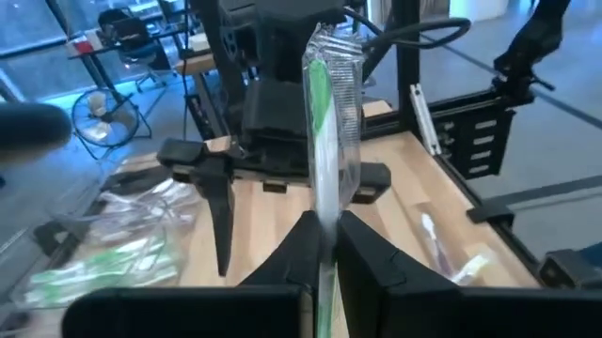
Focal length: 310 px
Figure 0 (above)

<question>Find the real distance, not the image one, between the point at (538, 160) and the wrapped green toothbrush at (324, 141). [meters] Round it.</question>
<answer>They're about 2.1 m apart.</answer>
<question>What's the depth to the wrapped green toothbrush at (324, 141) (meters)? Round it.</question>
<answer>Around 0.1 m.</answer>
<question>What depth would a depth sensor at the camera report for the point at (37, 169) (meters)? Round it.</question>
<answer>It's 3.1 m away.</answer>
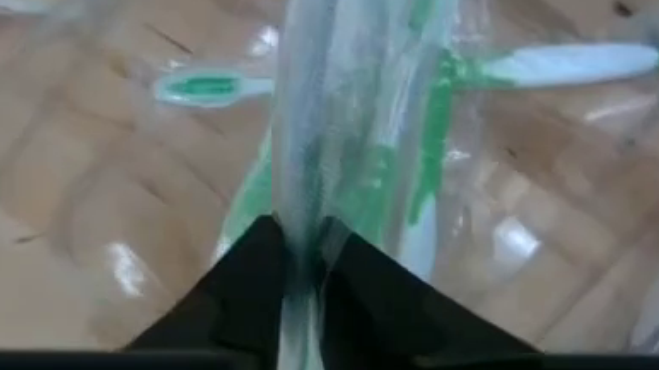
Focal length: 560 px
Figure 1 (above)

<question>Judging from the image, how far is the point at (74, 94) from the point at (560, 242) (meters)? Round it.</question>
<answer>About 0.2 m apart.</answer>
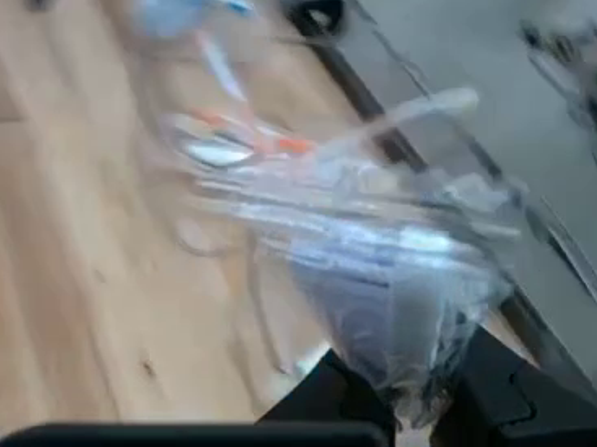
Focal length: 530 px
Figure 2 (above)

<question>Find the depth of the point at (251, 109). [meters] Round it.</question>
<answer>I'd estimate 0.5 m.</answer>
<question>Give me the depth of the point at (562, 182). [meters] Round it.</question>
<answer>Roughly 2.4 m from the viewpoint.</answer>
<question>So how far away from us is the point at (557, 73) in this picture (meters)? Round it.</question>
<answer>Approximately 3.1 m.</answer>
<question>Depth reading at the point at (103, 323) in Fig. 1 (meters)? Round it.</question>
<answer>It's roughly 0.2 m from the lens.</answer>
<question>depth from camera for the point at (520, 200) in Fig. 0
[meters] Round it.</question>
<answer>Somewhere near 1.5 m.</answer>
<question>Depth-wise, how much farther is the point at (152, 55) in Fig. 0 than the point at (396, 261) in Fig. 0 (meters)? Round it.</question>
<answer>Estimated 3.9 m.</answer>
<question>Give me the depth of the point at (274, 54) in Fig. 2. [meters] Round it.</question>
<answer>The camera is 0.6 m from the point at (274, 54) in Fig. 2.</answer>
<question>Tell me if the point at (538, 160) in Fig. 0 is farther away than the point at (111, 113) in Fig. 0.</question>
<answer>Nope</answer>
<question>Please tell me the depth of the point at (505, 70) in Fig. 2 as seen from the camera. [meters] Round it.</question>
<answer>Somewhere near 2.9 m.</answer>
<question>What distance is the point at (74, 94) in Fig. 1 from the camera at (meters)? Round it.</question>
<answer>It's roughly 0.2 m from the lens.</answer>
